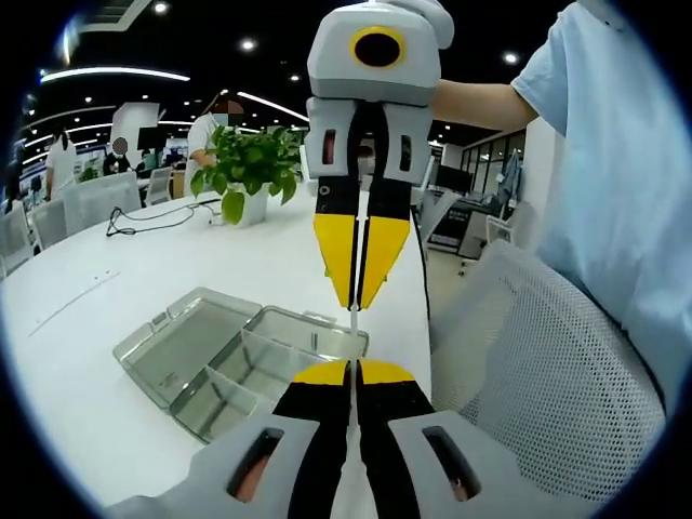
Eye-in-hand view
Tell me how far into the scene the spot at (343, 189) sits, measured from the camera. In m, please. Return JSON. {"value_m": 0.115}
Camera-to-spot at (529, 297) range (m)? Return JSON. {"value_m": 0.183}
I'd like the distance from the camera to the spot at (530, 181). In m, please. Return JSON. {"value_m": 1.797}
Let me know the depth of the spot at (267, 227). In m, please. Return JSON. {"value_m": 0.634}
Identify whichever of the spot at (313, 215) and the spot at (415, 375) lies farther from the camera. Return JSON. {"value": "spot at (313, 215)"}
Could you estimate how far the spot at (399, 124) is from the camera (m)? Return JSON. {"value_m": 0.120}
